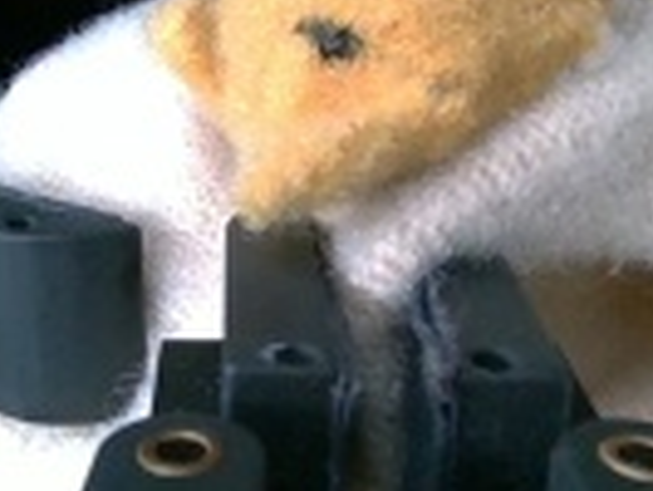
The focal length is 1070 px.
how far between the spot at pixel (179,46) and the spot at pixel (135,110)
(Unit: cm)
That's roughly 1.0 centimetres.
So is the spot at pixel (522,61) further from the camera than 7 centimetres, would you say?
Yes
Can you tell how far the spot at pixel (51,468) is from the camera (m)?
I'd say 0.138 metres.
